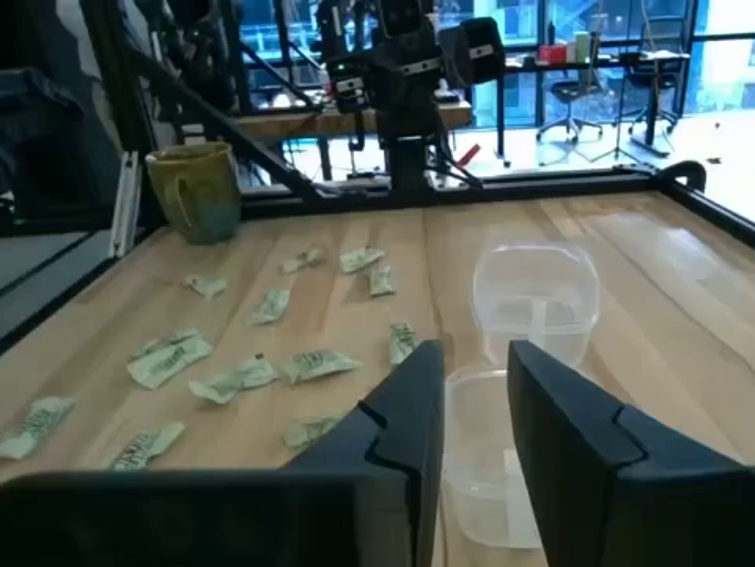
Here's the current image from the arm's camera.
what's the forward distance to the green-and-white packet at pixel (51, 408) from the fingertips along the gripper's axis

~205 millimeters

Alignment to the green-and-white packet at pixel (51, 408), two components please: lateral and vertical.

Left 281 millimeters, down 154 millimeters

